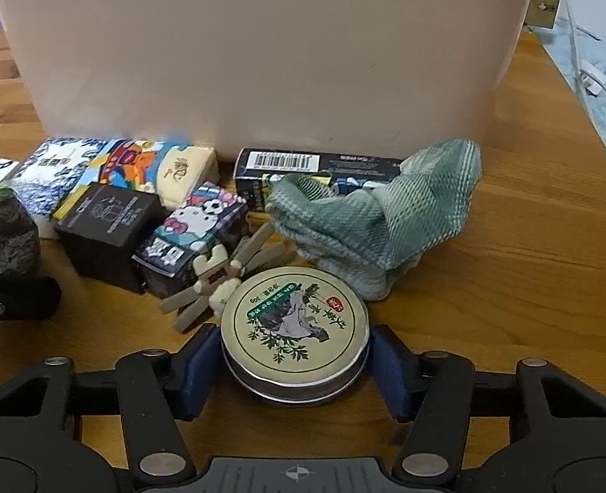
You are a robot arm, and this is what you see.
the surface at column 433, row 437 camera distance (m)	0.07
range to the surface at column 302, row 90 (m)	0.19
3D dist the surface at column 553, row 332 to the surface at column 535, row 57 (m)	0.34
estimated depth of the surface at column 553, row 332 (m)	0.17
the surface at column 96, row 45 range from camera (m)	0.19
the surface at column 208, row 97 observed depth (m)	0.20
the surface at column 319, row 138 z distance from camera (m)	0.21
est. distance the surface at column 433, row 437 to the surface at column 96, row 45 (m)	0.22
